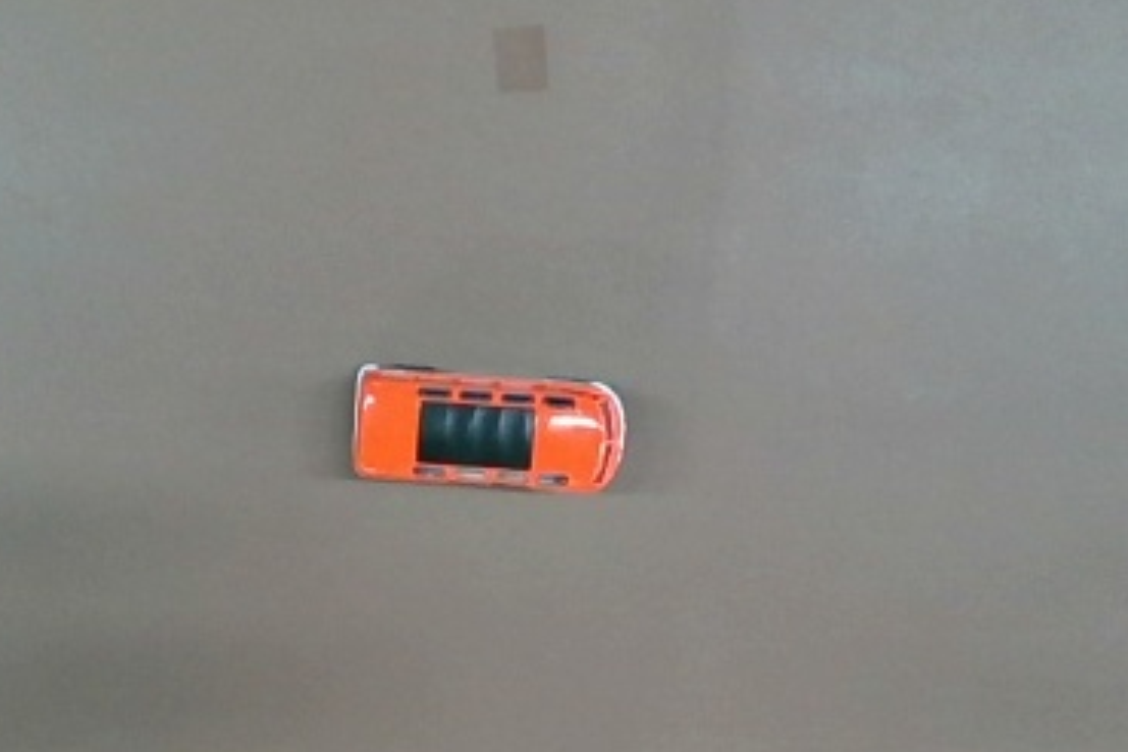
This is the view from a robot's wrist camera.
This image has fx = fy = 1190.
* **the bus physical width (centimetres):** 4.7
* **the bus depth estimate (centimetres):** 51.1
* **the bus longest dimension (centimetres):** 11.9
